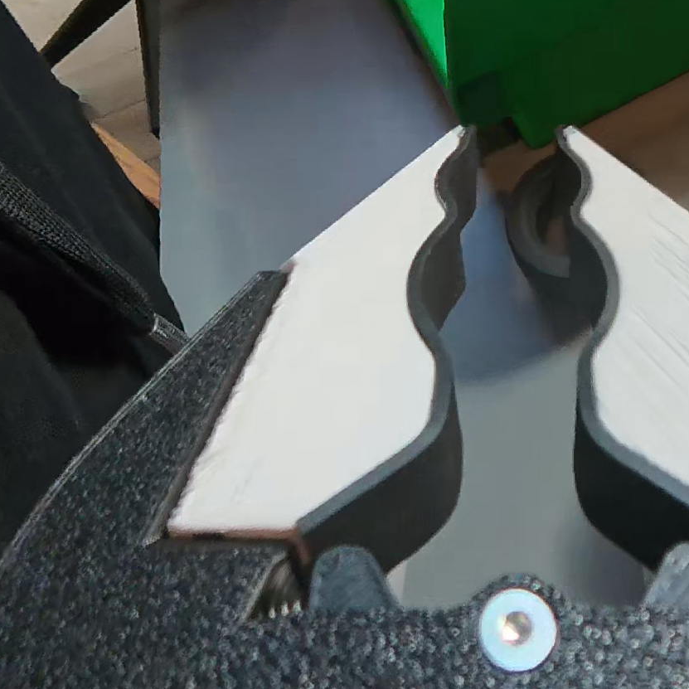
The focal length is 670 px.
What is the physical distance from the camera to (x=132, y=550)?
2.88 inches

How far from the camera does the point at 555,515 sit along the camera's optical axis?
172 mm

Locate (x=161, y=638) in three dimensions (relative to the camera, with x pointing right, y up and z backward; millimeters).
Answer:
(-13, -22, -66)

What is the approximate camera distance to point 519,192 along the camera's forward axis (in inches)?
7.04

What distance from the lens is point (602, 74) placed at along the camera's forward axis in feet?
0.566

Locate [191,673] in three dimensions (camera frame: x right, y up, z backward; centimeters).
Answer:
(-0.9, -2.3, -5.9)

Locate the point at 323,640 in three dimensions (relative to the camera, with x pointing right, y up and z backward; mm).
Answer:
(0, -21, -59)

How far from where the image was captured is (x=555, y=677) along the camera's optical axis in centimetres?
5.3

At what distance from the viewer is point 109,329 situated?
0.211 meters

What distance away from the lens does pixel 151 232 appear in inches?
10.37

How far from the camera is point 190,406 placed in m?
0.084

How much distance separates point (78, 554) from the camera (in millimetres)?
74
